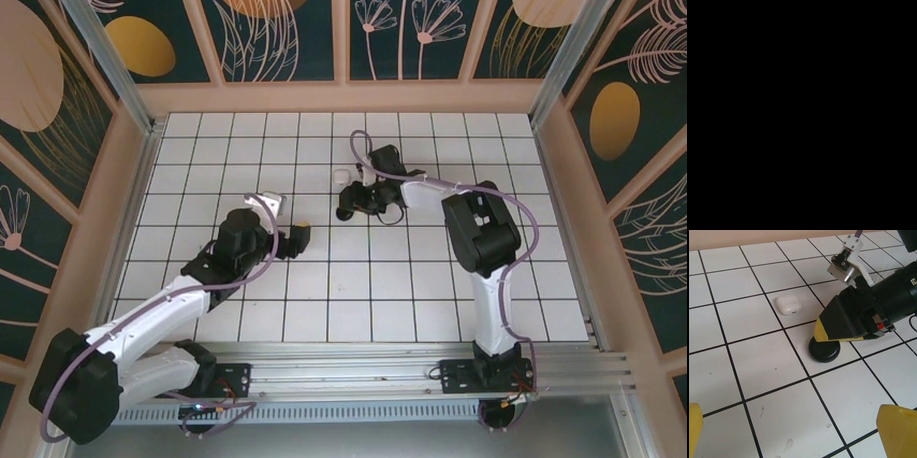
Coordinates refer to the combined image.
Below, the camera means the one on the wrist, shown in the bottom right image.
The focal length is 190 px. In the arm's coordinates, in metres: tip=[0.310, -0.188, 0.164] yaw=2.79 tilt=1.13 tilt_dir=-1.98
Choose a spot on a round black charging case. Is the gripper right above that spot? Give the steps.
Round black charging case: at (824, 351)
Spot straight below the gripper: (773, 457)
Error right in the image ≈ 0.070 m
Error up in the image ≈ 0.140 m
Image right, in the arm's axes = (cos(yaw), sin(yaw)) = (cos(2.79), sin(2.79)) = (-0.939, 0.344)
Image up, in the arm's axes = (-sin(yaw), cos(yaw)) = (-0.344, -0.939)
Move = error right * image right + error up * image up = 0.070 * (-0.939, 0.344) + 0.140 * (-0.344, -0.939) = (-0.114, -0.107) m
New position = tip + move = (0.310, -0.188) + (-0.114, -0.107) = (0.196, -0.295) m
Distance to move = sqrt((-0.114)^2 + (-0.107)^2) = 0.156 m
Lined up (within 0.02 m)? 0.156 >= 0.02, so no
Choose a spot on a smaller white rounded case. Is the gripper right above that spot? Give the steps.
Smaller white rounded case: at (788, 305)
Spot straight below the gripper: (773, 457)
Error right in the image ≈ 0.016 m
Error up in the image ≈ 0.242 m
Image right, in the arm's axes = (cos(yaw), sin(yaw)) = (cos(2.79), sin(2.79)) = (-0.939, 0.344)
Image up, in the arm's axes = (-sin(yaw), cos(yaw)) = (-0.344, -0.939)
Move = error right * image right + error up * image up = 0.016 * (-0.939, 0.344) + 0.242 * (-0.344, -0.939) = (-0.098, -0.222) m
New position = tip + move = (0.310, -0.188) + (-0.098, -0.222) = (0.212, -0.410) m
Distance to move = sqrt((-0.098)^2 + (-0.222)^2) = 0.243 m
Lined up (within 0.02 m)? 0.243 >= 0.02, so no
